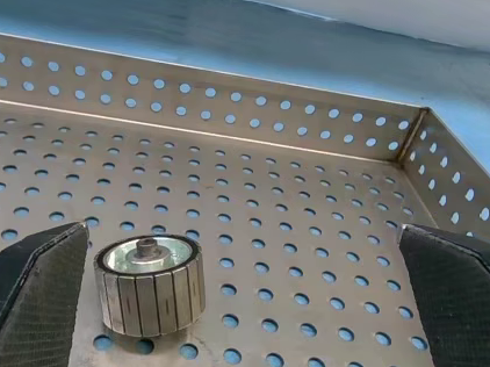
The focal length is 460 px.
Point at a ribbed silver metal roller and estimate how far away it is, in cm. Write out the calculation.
Pixel: (148, 274)
Opposite edges: (99, 290), (203, 281)
Size in pixels = sqrt((203 - 99)^2 + (290 - 281)^2) = 104 px
True size: about 3.4 cm
Depth = focal length * true size / size in pixels = 460 * 3.4 / 104 = 15.0 cm
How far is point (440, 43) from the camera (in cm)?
56.3
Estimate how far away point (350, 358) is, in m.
0.161
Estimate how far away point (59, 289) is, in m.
0.084
